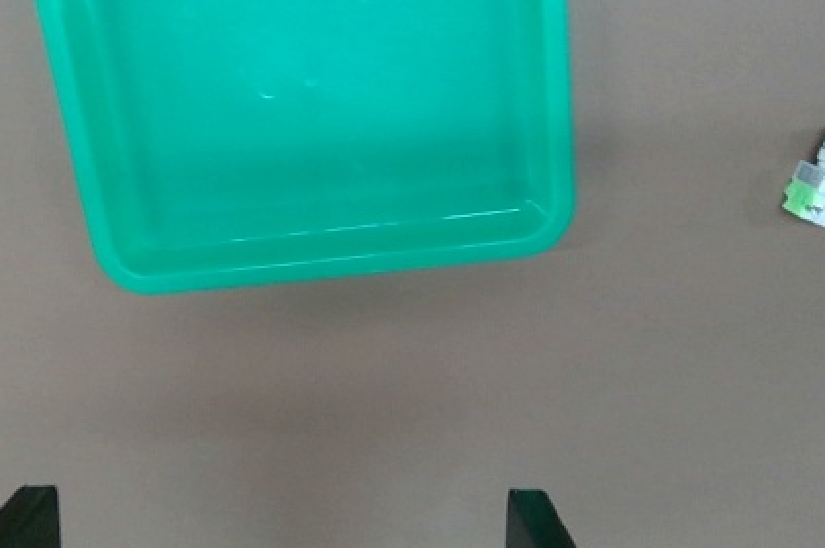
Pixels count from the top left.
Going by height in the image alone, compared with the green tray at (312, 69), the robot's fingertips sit lower.
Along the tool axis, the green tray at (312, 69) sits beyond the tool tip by 360 millimeters.
